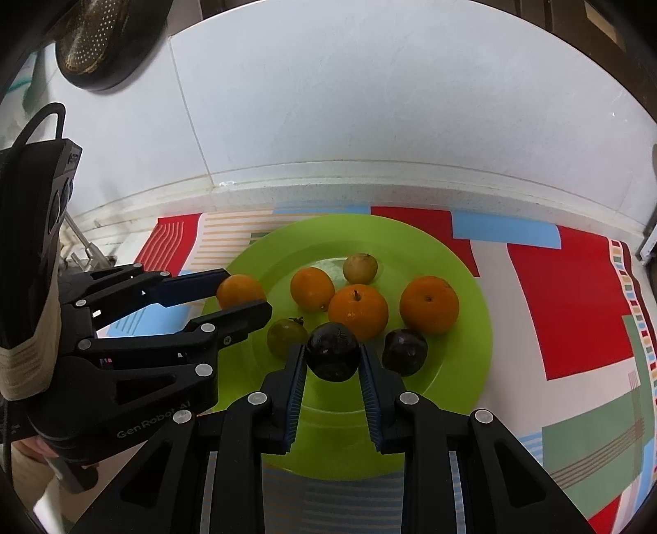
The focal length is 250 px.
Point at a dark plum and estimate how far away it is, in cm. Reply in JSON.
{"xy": [333, 355], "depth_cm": 10.8}
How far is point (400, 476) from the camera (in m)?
0.117
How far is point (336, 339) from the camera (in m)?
0.111
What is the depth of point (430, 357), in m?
0.158
